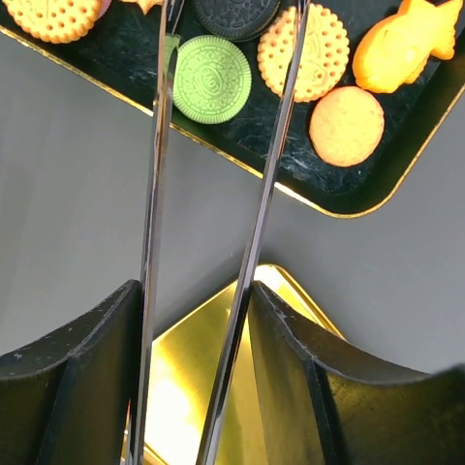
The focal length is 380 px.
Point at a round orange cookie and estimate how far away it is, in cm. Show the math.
Position in the image: (346, 126)
Opposite edges: (318, 154), (374, 98)
Span in the image = √((374 - 318)² + (154 - 98)²) = 79 px
Actual span ≈ 4.3 cm
Distance from the camera = focal length × actual span / span in the image = 380 × 4.3 / 79 = 20.7 cm
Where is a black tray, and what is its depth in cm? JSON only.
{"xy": [113, 57], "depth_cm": 20.5}
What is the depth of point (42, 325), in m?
0.25
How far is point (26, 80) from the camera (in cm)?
20.9
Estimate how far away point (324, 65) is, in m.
0.20
